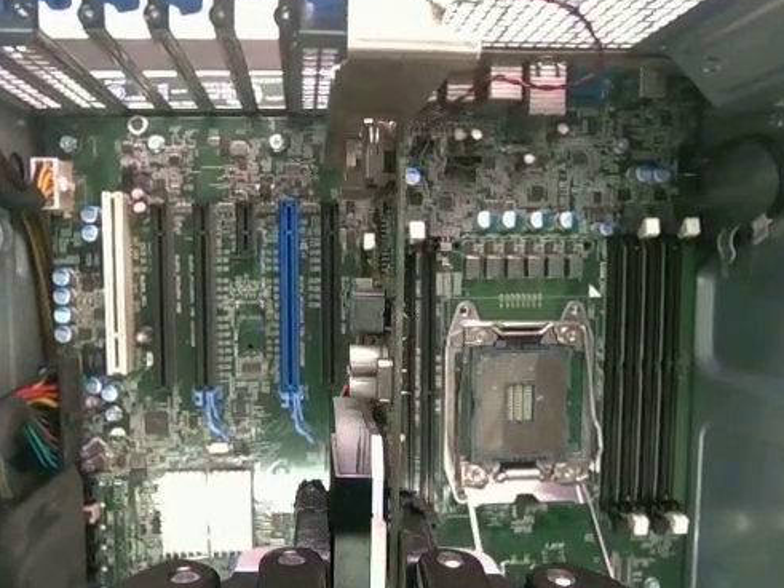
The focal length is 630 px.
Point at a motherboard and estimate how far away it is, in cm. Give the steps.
Position in the image: (225, 296)
Opposite edges: (56, 320), (607, 334)
Size in the image = √((607 − 56)² + (334 − 320)²) = 551 px
Physical size ≈ 27.2 cm
Depth = focal length × physical size ÷ size in the image = 630 × 27.2 ÷ 551 = 31.1 cm
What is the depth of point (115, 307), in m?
0.297
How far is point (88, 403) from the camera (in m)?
0.300
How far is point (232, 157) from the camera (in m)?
0.306
